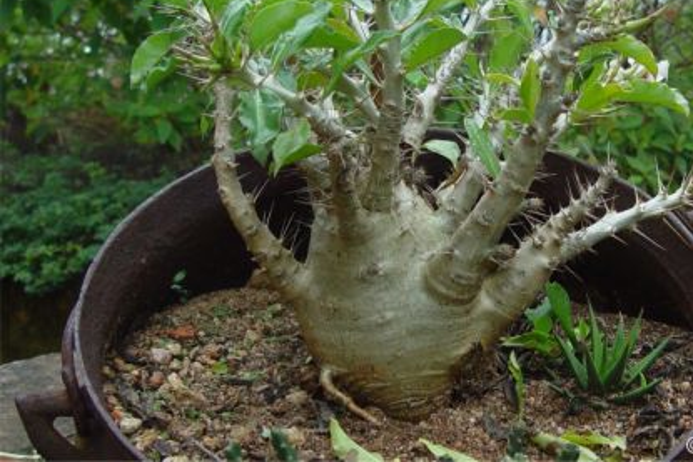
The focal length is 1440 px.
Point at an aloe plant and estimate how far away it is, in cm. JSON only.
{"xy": [590, 347], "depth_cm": 123.2}
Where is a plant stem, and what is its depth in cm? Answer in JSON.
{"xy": [244, 202], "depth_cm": 111.8}
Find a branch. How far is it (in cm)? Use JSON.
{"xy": [388, 90], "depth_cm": 106.4}
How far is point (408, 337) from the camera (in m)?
1.122
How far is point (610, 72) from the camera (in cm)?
110.9
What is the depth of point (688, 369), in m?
1.194
